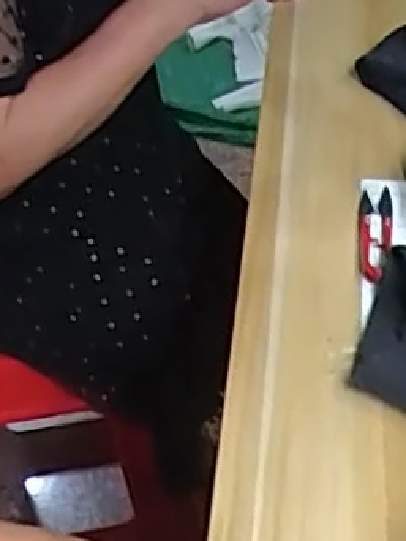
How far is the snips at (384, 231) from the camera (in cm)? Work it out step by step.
Endpoints: (367, 192), (367, 281)
Actual size ≈ 7.4 cm
Size in pixels = 281 - 192 = 89 px
Focal length ≈ 900 px
Depth = focal length · actual size / size in pixels = 900 · 7.4 / 89 = 74.8 cm
